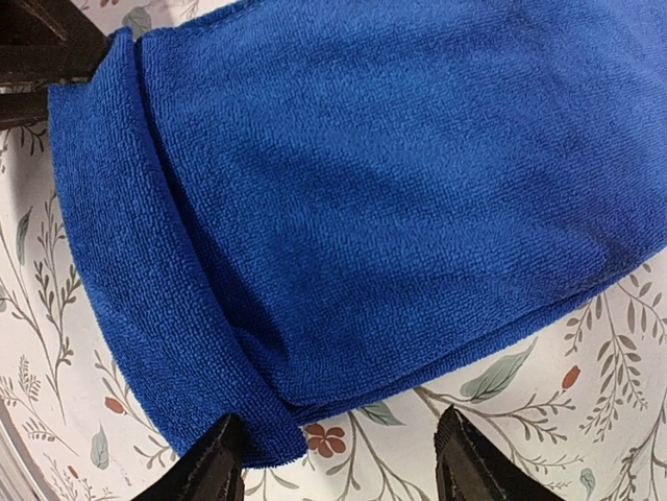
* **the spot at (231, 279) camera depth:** 106 millimeters.
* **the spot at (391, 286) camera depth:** 94 millimeters.
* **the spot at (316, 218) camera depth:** 101 millimeters.
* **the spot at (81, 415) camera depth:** 124 millimeters.
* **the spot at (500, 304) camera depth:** 91 millimeters.
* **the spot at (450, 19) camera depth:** 91 millimeters.
